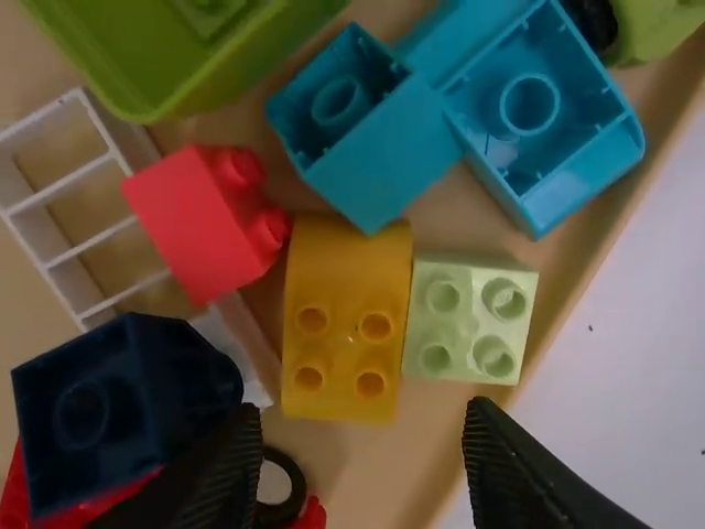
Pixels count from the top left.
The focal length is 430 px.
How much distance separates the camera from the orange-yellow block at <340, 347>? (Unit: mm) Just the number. 113
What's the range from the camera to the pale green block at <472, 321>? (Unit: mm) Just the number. 112
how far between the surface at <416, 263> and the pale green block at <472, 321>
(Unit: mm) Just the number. 21
